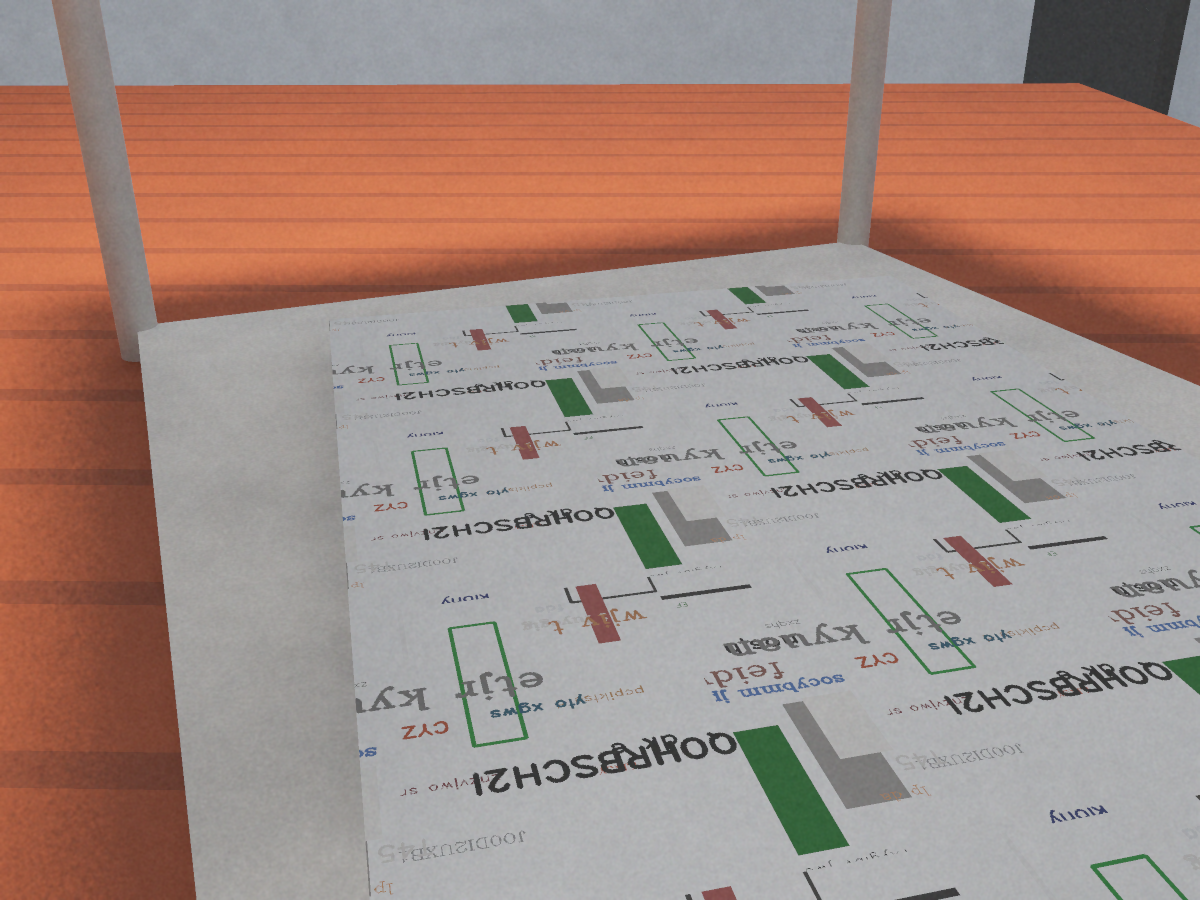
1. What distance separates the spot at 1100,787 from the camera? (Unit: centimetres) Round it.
about 14 cm
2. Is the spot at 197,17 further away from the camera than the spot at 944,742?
yes
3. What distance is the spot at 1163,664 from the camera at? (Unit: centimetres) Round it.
about 16 cm
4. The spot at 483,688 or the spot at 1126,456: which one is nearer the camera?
the spot at 483,688
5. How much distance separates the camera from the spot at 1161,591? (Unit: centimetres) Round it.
about 18 cm
